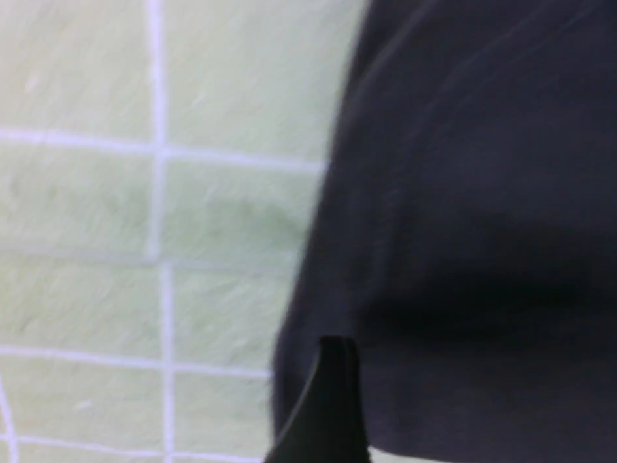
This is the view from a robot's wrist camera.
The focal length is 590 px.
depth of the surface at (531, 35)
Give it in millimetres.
Depth: 115 millimetres.
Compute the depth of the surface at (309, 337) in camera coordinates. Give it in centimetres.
That's 15.3 centimetres.
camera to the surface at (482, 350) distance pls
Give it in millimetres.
Roughly 151 millimetres from the viewpoint.
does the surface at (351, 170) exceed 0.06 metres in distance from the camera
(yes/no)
yes
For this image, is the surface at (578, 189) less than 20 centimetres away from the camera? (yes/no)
yes
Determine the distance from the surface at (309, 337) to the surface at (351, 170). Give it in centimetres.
About 4.8 centimetres, straight-line.
